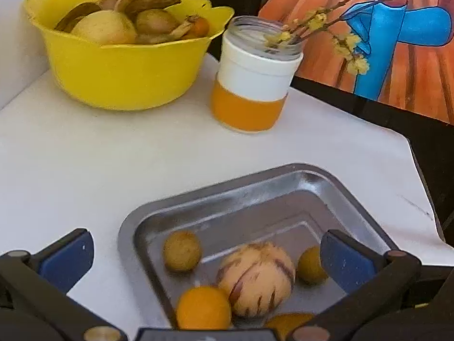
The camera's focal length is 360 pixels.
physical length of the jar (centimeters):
11.5
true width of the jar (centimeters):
7.2
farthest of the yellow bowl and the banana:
banana
